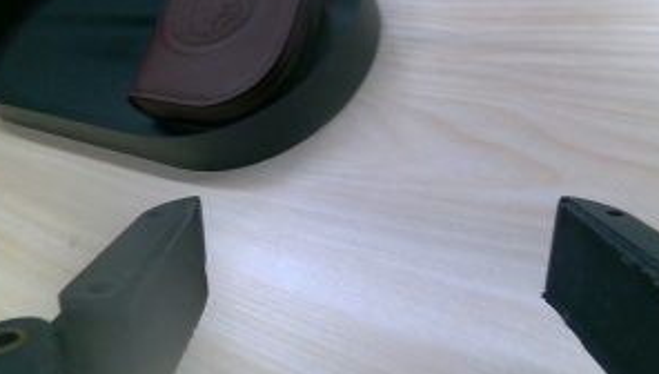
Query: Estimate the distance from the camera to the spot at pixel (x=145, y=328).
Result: Close to 2.8 inches.
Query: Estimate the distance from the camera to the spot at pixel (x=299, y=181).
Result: Close to 8.4 inches.
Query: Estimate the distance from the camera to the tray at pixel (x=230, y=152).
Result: Close to 8.5 inches.
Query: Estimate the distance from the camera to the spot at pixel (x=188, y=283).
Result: Close to 3.5 inches.
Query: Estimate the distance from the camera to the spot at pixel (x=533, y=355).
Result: Close to 6.1 inches.
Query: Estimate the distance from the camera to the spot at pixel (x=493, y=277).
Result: Close to 6.7 inches.
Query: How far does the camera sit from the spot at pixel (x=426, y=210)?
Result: Approximately 7.5 inches.
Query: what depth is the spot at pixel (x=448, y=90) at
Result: 8.4 inches or so.
